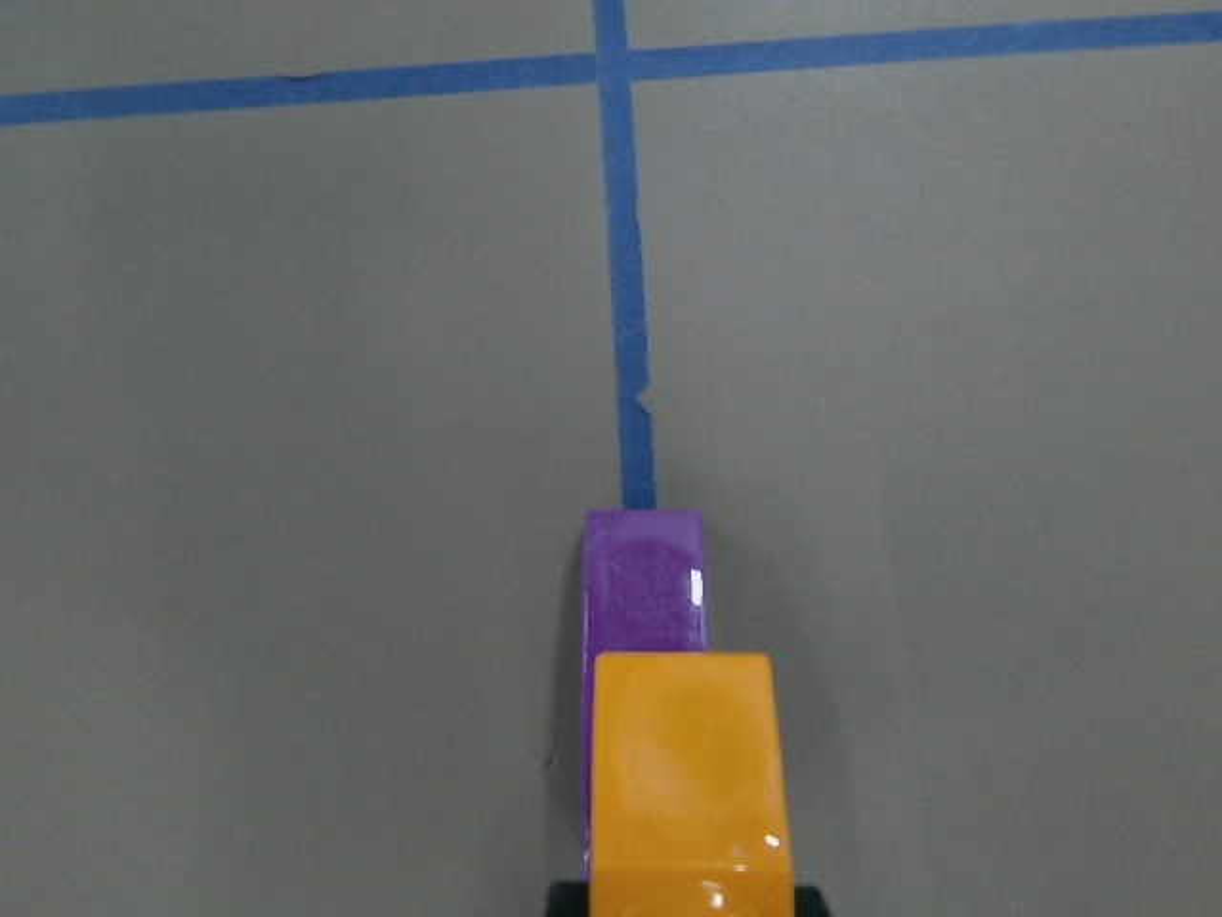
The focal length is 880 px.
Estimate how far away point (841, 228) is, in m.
0.262
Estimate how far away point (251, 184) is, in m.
0.268
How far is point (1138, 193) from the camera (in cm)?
26.2
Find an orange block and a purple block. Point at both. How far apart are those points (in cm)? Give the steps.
Orange block: at (690, 841), depth ≈ 14.3 cm
Purple block: at (642, 553), depth ≈ 22.4 cm
Difference in the image plane ≈ 3.8 cm
Depth difference = 22.4 - 14.3 = 8.1 cm
Total distance = sqrt(difference in the image plane^2 + depth difference^2) = sqrt(3.8^2 + 8.1^2) = 8.9 cm
